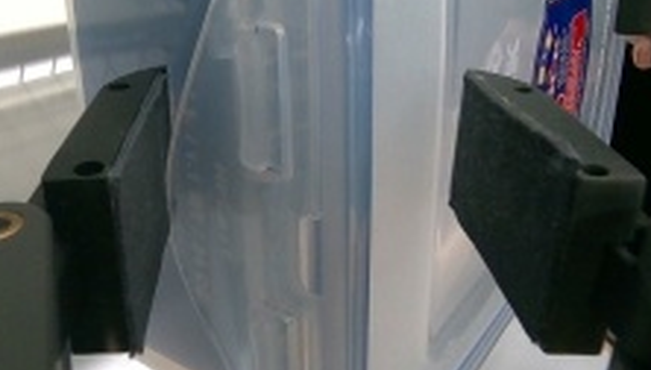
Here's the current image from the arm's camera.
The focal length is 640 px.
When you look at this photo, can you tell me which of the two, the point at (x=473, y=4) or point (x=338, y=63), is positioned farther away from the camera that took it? The farther one is the point at (x=473, y=4).
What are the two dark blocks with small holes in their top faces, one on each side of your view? They are the fingers of your gripper.
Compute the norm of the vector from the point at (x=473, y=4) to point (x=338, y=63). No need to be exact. Straight line: 7 cm.
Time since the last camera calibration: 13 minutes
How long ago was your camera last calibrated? 13 minutes ago
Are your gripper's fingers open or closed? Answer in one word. Open
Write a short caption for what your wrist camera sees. Two black gripper fingers stand apart in front of clear, bluish plastic.
